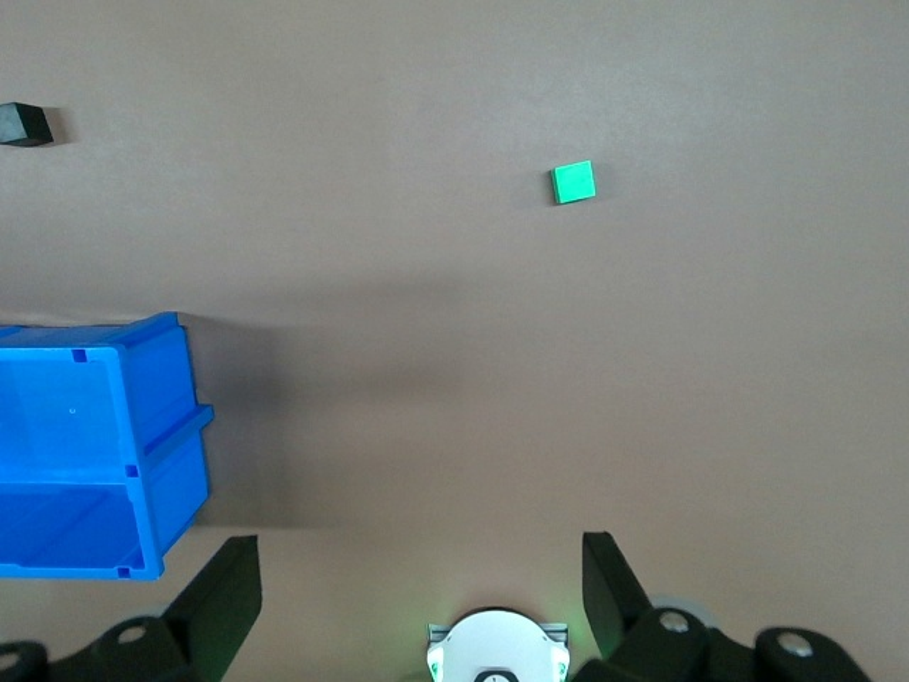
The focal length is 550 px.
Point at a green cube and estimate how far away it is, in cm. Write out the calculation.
Position in the image: (573, 181)
Opposite edges: (553, 185), (593, 179)
Span in pixels = √((593 − 553)² + (185 − 179)²) = 40 px
Actual span ≈ 4.0 cm
Distance from the camera = focal length × actual span / span in pixels = 550 × 4.0 / 40 = 55.0 cm
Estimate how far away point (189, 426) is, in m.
0.620
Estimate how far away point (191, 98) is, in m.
0.572
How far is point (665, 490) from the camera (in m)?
0.659
